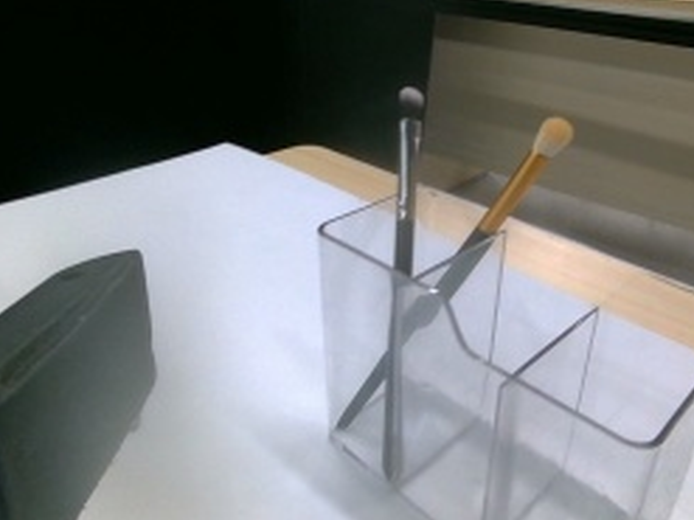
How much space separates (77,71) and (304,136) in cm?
58.1

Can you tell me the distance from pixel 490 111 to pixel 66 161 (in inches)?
40.69

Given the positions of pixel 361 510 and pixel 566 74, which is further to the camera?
pixel 566 74

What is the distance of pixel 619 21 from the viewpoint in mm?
967

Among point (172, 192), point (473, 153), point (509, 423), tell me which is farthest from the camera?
point (473, 153)

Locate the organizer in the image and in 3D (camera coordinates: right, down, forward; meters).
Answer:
(535, 431), at (0.053, 0.048, 0.170)

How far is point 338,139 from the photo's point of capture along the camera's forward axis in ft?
5.11

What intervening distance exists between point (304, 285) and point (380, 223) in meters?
0.15

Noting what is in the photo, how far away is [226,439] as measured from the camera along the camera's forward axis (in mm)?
268

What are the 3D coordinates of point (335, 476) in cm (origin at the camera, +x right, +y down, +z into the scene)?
(-0.4, 8.7, 25.0)

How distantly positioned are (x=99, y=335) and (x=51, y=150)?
131.5 cm

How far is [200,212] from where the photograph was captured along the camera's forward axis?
469 millimetres

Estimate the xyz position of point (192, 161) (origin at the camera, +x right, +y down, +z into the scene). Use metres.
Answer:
(-0.139, -0.090, 0.561)

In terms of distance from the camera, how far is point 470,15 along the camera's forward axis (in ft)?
3.80

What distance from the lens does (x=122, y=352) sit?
0.08 m

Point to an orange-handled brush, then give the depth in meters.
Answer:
[521,184], 0.216 meters

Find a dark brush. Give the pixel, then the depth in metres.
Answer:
(403, 220), 0.238 metres

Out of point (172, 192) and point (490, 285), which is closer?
point (490, 285)

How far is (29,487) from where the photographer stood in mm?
61

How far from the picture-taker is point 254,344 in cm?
32.6
